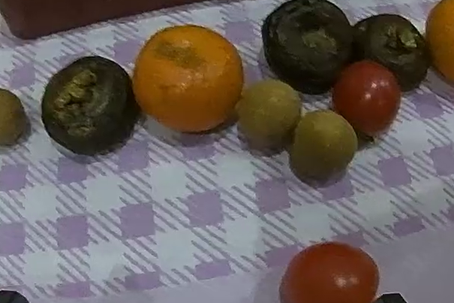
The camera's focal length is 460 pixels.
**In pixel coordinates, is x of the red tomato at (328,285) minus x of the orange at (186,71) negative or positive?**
Positive

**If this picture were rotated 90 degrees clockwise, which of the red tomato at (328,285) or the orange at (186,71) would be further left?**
The red tomato

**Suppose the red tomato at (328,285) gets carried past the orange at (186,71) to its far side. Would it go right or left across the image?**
Left

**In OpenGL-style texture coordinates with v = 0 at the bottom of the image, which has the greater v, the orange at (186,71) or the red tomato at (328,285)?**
The orange

